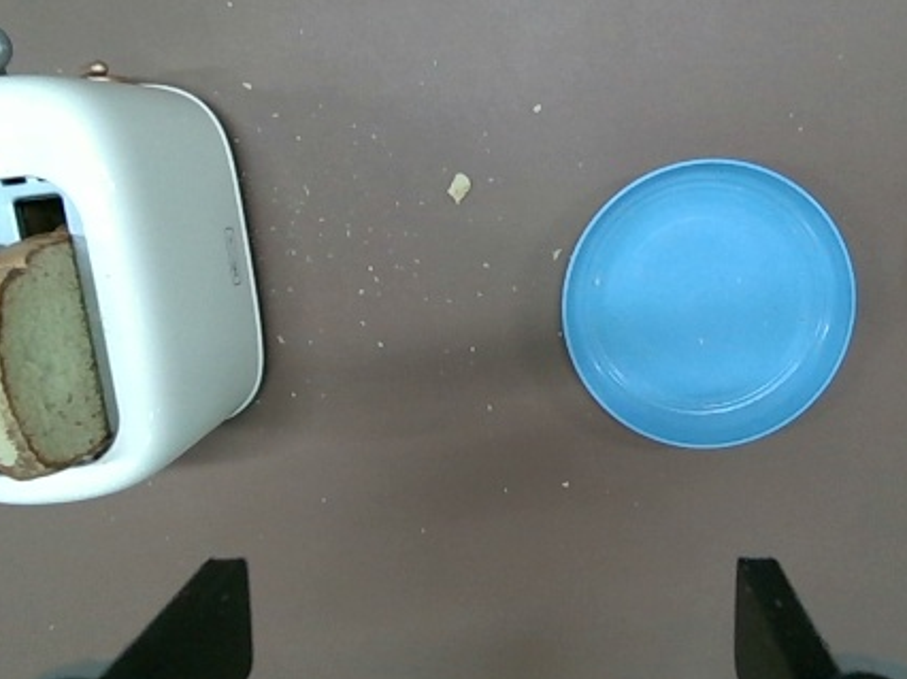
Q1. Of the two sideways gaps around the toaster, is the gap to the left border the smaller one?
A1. Yes

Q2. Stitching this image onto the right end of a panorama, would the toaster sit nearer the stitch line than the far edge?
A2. Yes

